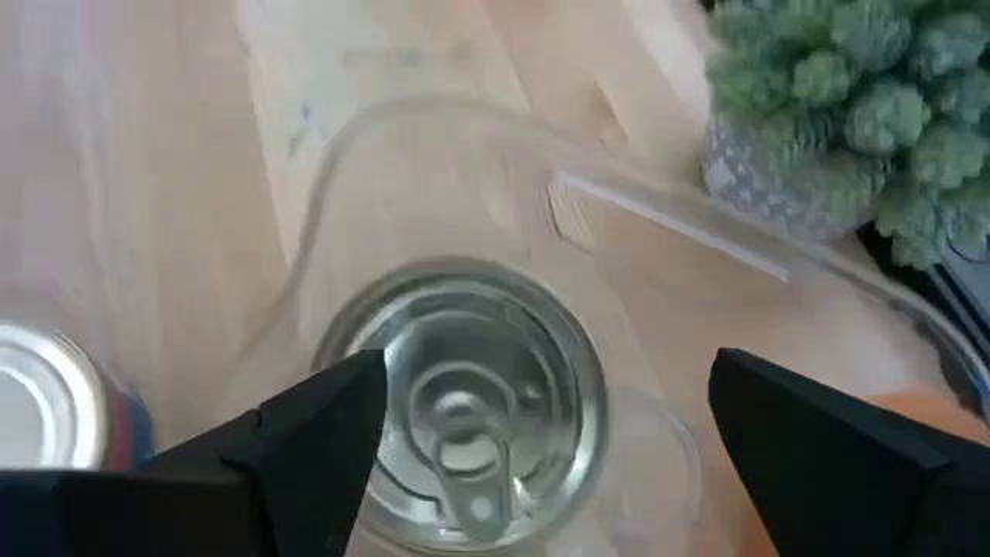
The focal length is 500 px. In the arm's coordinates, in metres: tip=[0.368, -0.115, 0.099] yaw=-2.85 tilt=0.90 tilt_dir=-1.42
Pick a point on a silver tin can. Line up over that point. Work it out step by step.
Silver tin can: at (464, 410)
Going straight down, the gripper lands at: (481, 453)
Gap right in the image ≈ -0.008 m
Gap up in the image ≈ 0.015 m
Image right, in the arm's axes = (cos(yaw), sin(yaw)) = (cos(-2.85), sin(-2.85)) = (-0.958, -0.287)
Image up, in the arm's axes = (-sin(yaw), cos(yaw)) = (0.287, -0.958)
Move = gap right × image right + gap up × image up = -0.008 × (-0.958, -0.287) + 0.015 × (0.287, -0.958) = (0.012, -0.012) m
Target = tip + move = (0.368, -0.115) + (0.012, -0.012) = (0.380, -0.127) m
Length of the move = √(0.012² + (-0.012)²) = 0.017 m
Lined up already (within 0.02 m)? 0.017 < 0.02, so yes
